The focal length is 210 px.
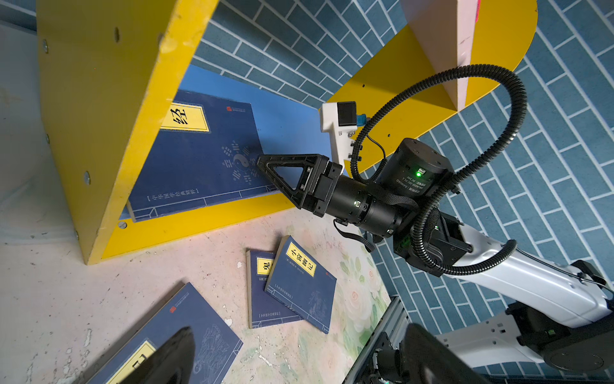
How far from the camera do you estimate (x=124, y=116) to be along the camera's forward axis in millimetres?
114

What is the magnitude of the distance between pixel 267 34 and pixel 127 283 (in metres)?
0.538

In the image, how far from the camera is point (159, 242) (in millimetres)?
319

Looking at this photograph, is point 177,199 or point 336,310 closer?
point 177,199

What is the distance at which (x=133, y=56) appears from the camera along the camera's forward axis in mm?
97

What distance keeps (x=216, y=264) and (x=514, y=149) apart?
0.802 meters

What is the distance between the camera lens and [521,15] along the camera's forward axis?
13.88 inches

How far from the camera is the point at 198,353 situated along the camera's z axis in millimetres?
300

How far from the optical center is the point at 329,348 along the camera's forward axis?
488 millimetres

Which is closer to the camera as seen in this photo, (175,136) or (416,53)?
(175,136)

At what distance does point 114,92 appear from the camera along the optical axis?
0.117 m

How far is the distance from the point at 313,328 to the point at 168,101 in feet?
1.587

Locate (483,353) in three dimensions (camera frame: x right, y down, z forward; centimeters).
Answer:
(32.2, 23.2, 37.2)

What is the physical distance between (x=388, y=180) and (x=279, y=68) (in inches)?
20.29

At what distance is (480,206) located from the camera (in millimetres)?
649

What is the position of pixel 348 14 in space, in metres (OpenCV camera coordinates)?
(0.125, -0.456, 0.539)

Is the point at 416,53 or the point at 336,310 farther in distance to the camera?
the point at 336,310

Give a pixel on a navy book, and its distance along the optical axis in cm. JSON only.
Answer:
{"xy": [199, 159], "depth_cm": 24.5}
